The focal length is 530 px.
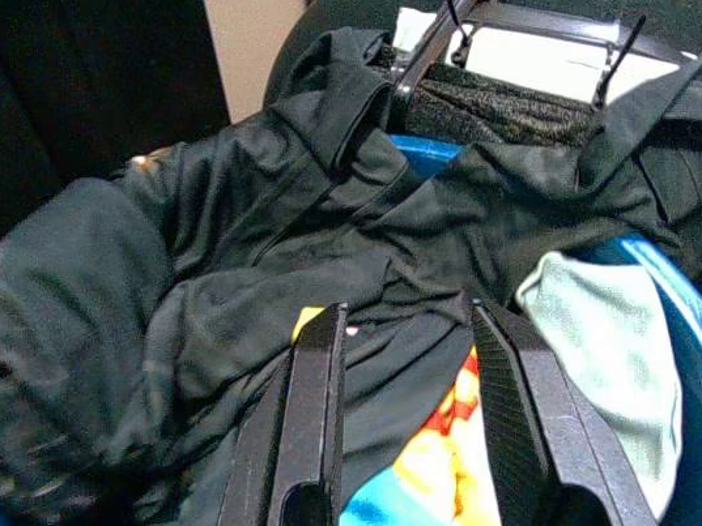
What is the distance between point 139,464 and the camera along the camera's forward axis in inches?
8.82

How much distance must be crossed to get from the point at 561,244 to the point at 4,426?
227 mm

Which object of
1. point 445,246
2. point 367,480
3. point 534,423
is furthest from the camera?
point 445,246

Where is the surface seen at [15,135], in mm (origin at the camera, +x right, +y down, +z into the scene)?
(-185, -71, 289)

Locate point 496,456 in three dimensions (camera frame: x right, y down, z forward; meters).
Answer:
(0.024, 0.032, 0.088)

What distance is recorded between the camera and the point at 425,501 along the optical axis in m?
0.197

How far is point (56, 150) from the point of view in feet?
1.015

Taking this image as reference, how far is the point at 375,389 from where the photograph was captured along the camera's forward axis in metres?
0.232

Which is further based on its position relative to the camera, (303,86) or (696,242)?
(303,86)

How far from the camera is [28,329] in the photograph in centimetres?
19.8

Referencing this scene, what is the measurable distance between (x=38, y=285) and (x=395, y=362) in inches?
5.87

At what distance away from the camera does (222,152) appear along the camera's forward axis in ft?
0.895

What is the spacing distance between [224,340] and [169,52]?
0.654 feet

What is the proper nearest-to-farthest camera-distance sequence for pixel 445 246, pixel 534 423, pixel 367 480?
pixel 534 423 < pixel 367 480 < pixel 445 246

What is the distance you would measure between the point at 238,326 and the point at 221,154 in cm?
8.9

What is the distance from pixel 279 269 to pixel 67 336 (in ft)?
0.357

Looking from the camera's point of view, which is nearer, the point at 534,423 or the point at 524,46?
the point at 534,423

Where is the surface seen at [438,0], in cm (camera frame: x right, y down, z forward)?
(5.4, -16.2, 32.2)

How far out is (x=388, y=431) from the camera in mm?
217

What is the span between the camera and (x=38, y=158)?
0.993 ft

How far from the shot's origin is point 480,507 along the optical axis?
19.5cm

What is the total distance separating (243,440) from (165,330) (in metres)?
0.194

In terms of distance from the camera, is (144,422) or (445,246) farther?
(445,246)
